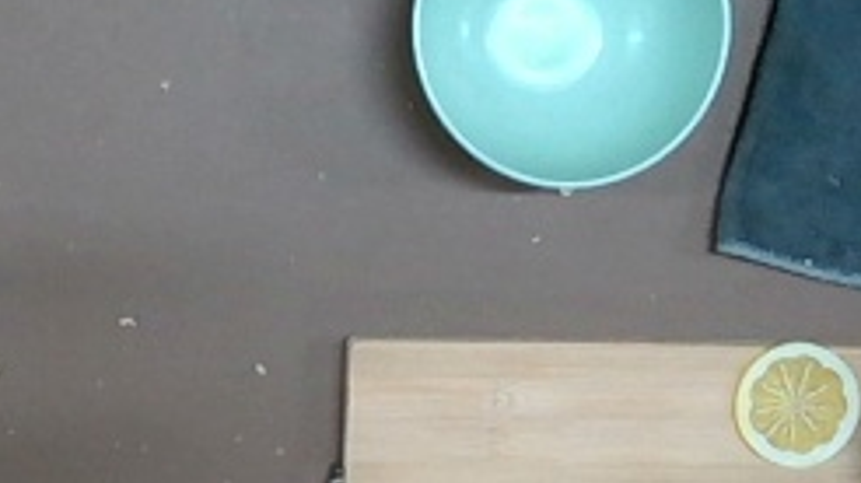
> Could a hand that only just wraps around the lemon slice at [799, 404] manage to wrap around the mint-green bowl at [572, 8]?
no
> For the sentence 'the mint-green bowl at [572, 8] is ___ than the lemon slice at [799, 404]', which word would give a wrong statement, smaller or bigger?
smaller
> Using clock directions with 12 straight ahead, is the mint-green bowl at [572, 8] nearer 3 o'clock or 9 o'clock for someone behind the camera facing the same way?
3 o'clock
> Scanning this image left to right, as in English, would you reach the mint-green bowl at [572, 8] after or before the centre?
after
